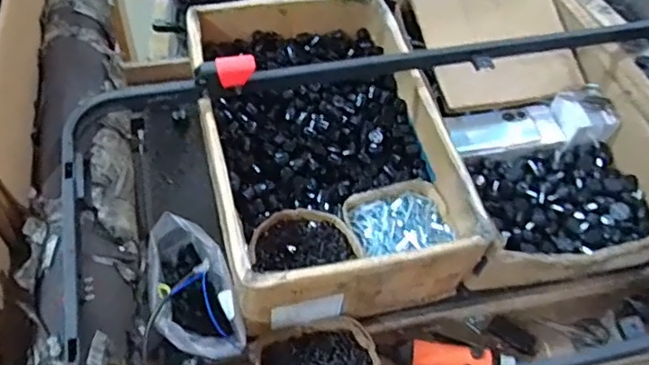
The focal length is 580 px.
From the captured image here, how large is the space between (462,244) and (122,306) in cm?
44.6

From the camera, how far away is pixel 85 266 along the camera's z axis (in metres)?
0.69

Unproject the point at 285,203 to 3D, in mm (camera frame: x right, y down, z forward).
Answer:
(-60, 33, 904)

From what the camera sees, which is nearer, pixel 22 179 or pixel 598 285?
pixel 22 179

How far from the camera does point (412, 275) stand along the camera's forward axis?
0.80m

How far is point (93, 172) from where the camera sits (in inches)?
29.67

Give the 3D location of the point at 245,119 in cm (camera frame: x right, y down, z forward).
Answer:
(-13.4, -10.7, 98.2)

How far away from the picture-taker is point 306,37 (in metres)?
1.08

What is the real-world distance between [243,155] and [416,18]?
1.439 ft

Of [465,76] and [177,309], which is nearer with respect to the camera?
[177,309]

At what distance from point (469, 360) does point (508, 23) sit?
60.2cm

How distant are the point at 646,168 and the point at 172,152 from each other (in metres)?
0.81

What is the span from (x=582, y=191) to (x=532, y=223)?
0.12 m

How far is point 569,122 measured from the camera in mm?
1027

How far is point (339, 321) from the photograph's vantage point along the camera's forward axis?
0.85m

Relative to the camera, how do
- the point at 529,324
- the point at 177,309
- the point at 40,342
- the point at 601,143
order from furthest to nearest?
the point at 601,143 > the point at 529,324 > the point at 177,309 > the point at 40,342

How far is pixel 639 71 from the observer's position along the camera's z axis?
3.328 feet

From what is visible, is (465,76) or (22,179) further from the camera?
(465,76)

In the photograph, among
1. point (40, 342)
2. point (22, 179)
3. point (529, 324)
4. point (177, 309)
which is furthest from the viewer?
point (529, 324)

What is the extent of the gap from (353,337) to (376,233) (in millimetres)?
160

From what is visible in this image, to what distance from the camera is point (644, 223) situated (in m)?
0.95

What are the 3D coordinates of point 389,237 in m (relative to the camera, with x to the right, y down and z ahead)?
(0.098, 0.084, 0.893)

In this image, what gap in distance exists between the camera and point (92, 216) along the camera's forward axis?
0.73 metres
